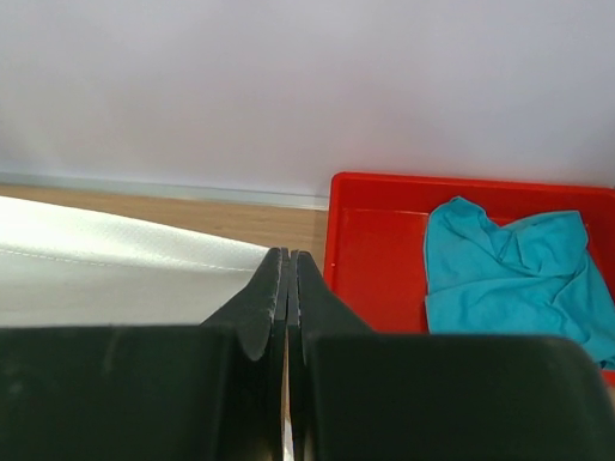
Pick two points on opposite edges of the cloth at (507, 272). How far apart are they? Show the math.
Physical size ~ 26.1 cm
Opposite edges: (425, 255), (610, 294)
Size in pixels = sqrt((610 - 425)**2 + (294 - 255)**2) = 189 px
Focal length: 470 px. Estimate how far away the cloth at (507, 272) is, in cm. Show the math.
Distance from the camera = focal length * physical size / size in pixels = 470 * 26.1 / 189 = 64.9 cm
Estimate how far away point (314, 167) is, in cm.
76.0
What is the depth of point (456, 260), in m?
0.70
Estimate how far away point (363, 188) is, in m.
0.74
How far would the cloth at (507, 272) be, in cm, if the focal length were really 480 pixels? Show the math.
Distance from the camera = focal length * physical size / size in pixels = 480 * 26.1 / 189 = 66.3 cm
